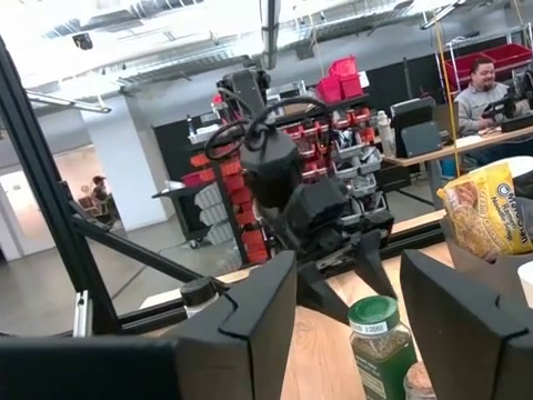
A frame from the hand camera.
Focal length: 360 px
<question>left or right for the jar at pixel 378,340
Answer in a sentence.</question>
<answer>With the gripper as reference, the jar at pixel 378,340 sits to the right.</answer>
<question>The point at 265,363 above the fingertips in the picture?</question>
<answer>No.</answer>
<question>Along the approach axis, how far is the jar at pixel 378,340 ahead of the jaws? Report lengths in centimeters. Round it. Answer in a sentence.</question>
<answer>For the fingertips to be even with the jar at pixel 378,340, the arm must advance 15 cm.</answer>
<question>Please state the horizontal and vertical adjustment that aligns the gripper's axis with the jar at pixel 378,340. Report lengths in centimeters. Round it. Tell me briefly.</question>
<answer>You'd move 4 cm to the right and 16 cm down.</answer>
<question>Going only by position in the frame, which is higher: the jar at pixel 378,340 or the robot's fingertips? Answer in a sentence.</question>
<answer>In the frame, the robot's fingertips appear higher than the jar at pixel 378,340.</answer>
